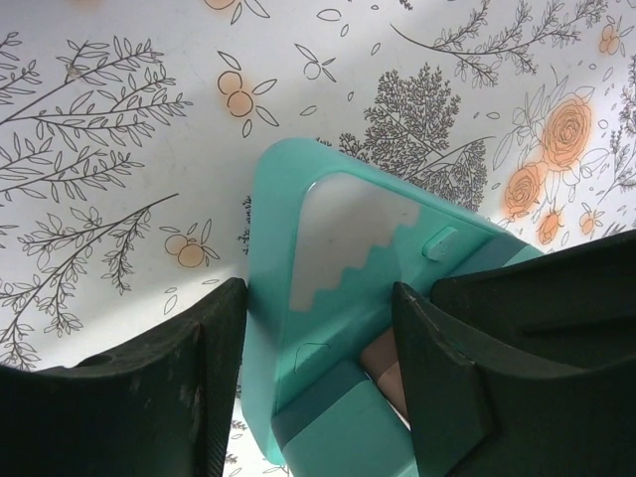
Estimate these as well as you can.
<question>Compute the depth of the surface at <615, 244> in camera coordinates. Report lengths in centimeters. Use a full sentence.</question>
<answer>From the viewpoint of this photo, the surface at <615, 244> is 11.4 centimeters away.</answer>
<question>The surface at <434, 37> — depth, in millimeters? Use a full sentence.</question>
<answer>The surface at <434, 37> has a depth from the camera of 168 millimeters.</answer>
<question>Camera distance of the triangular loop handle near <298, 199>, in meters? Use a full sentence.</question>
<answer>Seen from the camera, the triangular loop handle near <298, 199> lies at a depth of 0.109 meters.</answer>
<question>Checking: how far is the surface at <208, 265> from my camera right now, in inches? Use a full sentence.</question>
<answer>The distance between the lens and the surface at <208, 265> is 6.3 inches.</answer>
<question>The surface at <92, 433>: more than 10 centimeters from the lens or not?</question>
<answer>No</answer>
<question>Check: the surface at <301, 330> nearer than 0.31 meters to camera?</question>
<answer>Yes</answer>
